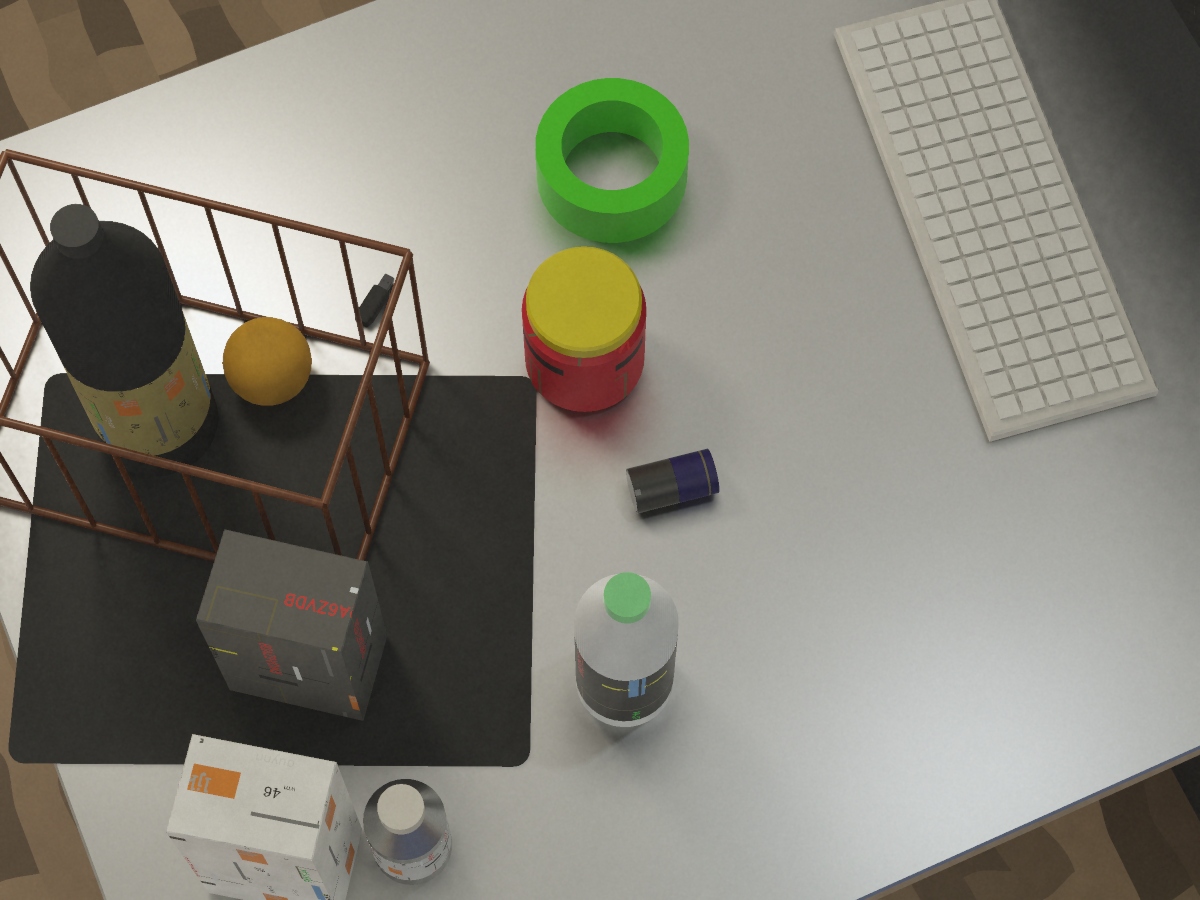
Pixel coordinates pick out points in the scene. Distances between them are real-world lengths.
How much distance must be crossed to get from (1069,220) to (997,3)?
196mm

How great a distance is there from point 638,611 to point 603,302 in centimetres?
26.5

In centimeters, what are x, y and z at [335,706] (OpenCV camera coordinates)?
(-18.2, 17.7, 169.8)

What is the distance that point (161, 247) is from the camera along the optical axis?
1753 mm

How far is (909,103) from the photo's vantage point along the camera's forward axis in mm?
1885

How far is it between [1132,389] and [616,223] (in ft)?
1.305

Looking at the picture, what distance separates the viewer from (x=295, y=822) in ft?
4.951

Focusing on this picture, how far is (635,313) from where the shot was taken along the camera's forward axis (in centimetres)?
171.7

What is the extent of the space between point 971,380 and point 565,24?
431 millimetres

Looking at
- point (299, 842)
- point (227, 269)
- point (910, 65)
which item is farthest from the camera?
point (910, 65)

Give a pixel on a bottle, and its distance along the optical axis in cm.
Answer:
[408,831], 158.7 cm

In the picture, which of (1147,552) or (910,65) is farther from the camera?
(910,65)

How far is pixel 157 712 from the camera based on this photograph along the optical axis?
5.643 feet

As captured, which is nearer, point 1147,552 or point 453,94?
point 1147,552

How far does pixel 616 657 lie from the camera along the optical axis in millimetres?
1590

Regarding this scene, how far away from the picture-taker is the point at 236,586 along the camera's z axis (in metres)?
1.588

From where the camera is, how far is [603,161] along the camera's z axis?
6.185 feet

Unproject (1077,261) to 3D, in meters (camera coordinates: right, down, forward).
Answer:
(0.356, -0.140, 1.834)
